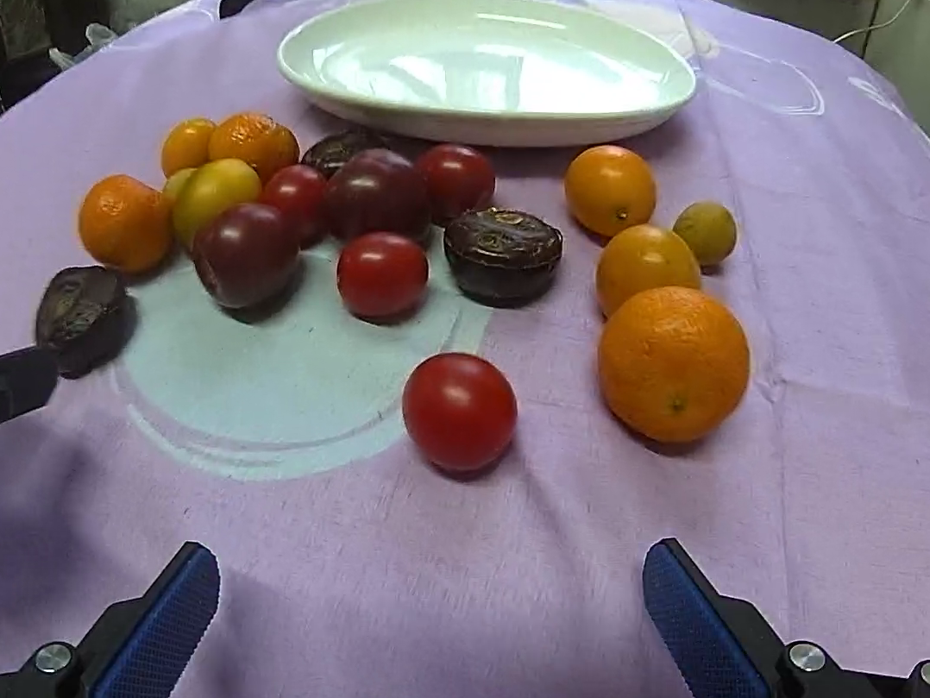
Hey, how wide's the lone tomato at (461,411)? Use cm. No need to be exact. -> It's about 3 cm across.
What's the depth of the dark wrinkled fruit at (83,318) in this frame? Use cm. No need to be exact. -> The camera is 16 cm from the dark wrinkled fruit at (83,318).
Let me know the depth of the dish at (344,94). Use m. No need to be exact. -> About 0.21 m from the camera.
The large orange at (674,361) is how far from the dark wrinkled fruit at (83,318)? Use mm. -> approx 192 mm
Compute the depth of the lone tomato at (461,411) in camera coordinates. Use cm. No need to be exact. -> Depth: 13 cm.
